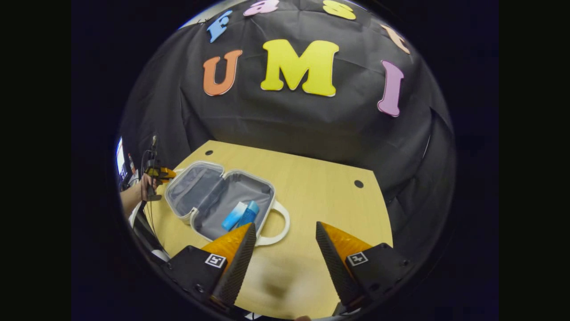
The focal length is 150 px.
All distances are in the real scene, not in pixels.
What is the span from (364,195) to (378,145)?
0.333 m

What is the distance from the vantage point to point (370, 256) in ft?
0.233

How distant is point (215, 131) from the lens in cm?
75.7

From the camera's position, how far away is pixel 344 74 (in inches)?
18.28

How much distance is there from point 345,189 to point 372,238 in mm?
273

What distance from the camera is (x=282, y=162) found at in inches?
28.47

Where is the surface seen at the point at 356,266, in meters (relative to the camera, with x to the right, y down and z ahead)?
(0.046, 0.066, 0.064)

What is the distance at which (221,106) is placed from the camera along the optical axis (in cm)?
65.9

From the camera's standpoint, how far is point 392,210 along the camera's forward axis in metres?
0.897

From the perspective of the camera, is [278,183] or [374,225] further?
[278,183]

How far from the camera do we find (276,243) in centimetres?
39.5

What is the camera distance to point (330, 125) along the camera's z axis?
25.53 inches

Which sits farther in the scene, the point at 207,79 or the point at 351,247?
the point at 207,79

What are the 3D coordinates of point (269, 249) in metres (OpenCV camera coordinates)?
(-0.040, 0.251, 0.374)

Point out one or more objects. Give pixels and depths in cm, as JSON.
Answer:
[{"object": "pale wooden table", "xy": [321, 187], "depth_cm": 60.0}]

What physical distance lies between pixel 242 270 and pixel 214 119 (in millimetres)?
838

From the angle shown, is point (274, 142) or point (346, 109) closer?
point (346, 109)

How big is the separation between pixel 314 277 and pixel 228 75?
98.7cm
